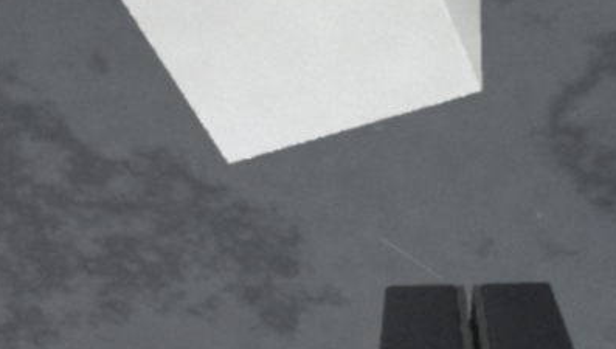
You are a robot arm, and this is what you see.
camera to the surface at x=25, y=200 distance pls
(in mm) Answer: 184 millimetres
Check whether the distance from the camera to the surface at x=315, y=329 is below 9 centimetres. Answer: no
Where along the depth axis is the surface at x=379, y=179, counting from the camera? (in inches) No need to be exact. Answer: 7 inches
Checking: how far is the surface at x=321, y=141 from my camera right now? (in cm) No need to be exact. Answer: 16 centimetres
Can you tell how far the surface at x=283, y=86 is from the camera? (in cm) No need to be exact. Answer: 11 centimetres
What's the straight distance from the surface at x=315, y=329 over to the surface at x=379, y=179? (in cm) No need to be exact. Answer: 4 centimetres
